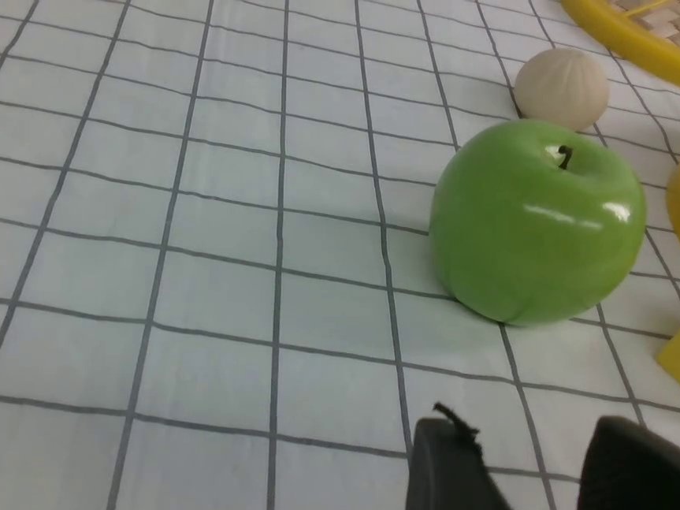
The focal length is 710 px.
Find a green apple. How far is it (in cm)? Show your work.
Location: (538, 206)
Edges: (496, 320), (572, 132)
Size in the image = √((572 − 496)² + (320 − 132)²) = 203 px
True size ≈ 7.9 cm
Distance from the camera = focal length × true size / size in the image = 710 × 7.9 / 203 = 27.6 cm
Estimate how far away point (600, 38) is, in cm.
52.7
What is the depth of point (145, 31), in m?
0.410
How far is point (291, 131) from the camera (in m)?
0.370
